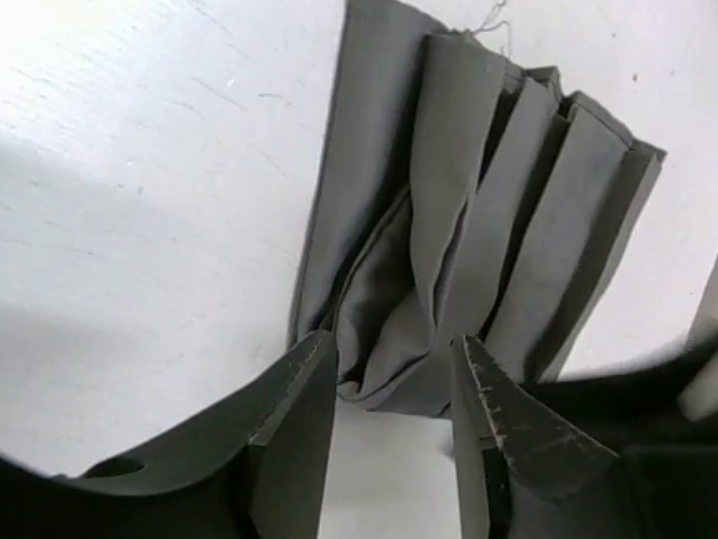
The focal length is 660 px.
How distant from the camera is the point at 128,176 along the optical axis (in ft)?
0.815

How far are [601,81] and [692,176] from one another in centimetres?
25.2

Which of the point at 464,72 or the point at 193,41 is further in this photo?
the point at 464,72

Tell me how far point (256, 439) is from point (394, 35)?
0.258 m

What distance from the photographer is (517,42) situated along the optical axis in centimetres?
38.7

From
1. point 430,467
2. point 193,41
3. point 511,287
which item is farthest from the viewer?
point 430,467

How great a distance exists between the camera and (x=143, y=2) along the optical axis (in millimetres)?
234

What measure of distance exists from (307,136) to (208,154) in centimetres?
5.1

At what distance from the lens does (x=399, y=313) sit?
33.4cm

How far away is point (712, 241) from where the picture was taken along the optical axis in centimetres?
76.1

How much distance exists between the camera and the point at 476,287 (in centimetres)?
36.4

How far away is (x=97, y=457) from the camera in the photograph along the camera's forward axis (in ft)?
0.894

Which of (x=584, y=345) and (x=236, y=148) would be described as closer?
(x=236, y=148)

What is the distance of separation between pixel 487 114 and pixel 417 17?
0.186ft

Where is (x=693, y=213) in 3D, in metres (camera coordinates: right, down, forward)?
(0.367, -0.062, 0.690)

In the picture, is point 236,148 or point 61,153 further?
point 236,148

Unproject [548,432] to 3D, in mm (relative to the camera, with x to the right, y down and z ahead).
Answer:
(26, 22, 87)

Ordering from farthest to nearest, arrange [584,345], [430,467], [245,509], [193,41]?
[584,345] → [430,467] → [193,41] → [245,509]

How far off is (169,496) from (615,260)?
0.416 m

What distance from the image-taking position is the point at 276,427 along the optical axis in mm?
92

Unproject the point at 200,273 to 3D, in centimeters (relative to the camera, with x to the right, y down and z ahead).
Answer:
(-6.6, 0.2, 28.1)

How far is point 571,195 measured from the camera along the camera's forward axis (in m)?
0.402
